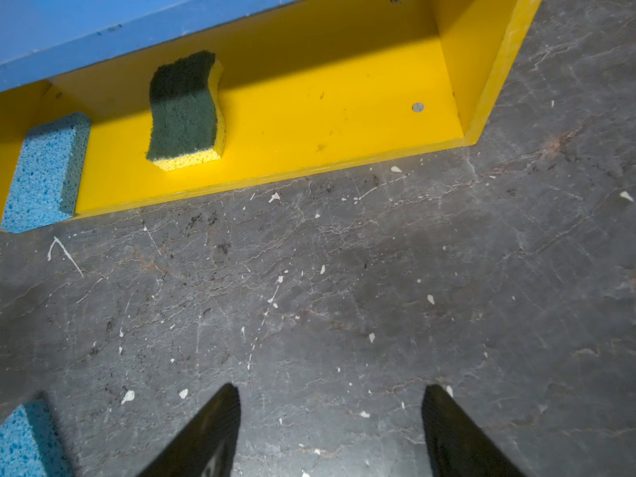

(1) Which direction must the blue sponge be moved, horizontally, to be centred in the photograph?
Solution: right
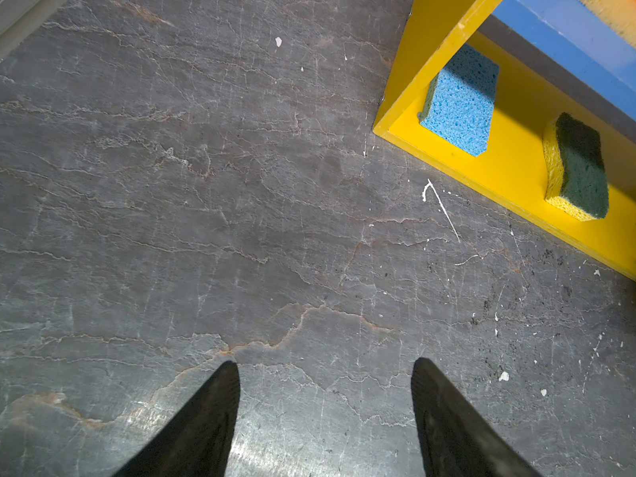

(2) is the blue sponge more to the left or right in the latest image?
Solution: right
